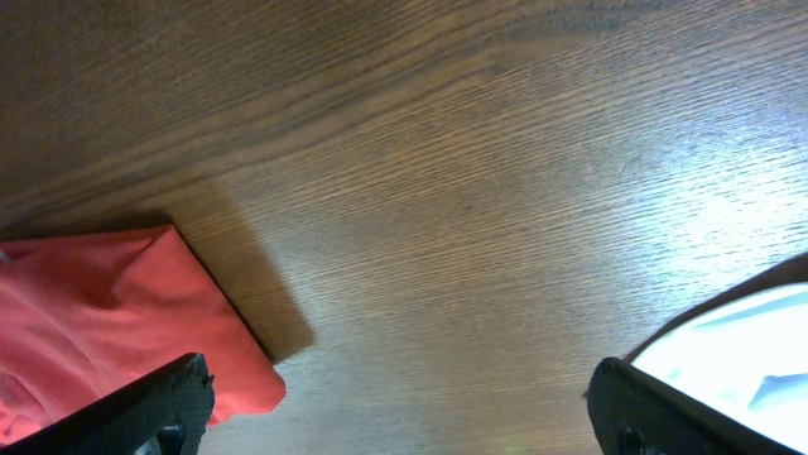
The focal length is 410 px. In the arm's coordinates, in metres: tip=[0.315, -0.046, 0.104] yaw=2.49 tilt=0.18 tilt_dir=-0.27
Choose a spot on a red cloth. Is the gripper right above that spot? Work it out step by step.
Red cloth: pixel (114, 302)
Spot straight below the gripper: (441, 185)
Offset right in the picture ≈ -0.168 m
Offset up in the picture ≈ -0.062 m
Picture right, in the arm's axes = (cos(yaw), sin(yaw)) = (cos(2.49), sin(2.49)) = (-0.795, 0.606)
Picture up, in the arm's axes = (-sin(yaw), cos(yaw)) = (-0.606, -0.795)
Move = offset right * picture right + offset up * picture up = -0.168 * (-0.795, 0.606) + (-0.062) * (-0.606, -0.795) = (0.171, -0.053) m
Goal = tip + move = (0.315, -0.046) + (0.171, -0.053) = (0.486, -0.099) m
Length of the move = sqrt(0.171^2 + (-0.053)^2) = 0.179 m
Lined up (within 0.02 m)? 0.179 >= 0.02, so no
